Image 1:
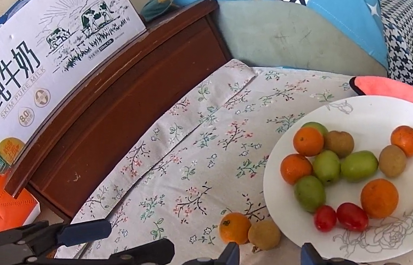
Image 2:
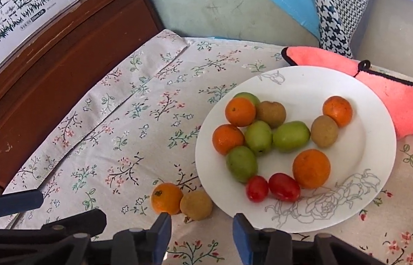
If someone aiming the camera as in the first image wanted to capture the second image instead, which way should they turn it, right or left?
Right.

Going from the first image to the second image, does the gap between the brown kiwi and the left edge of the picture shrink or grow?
Shrink.

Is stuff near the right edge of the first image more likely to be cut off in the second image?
No.

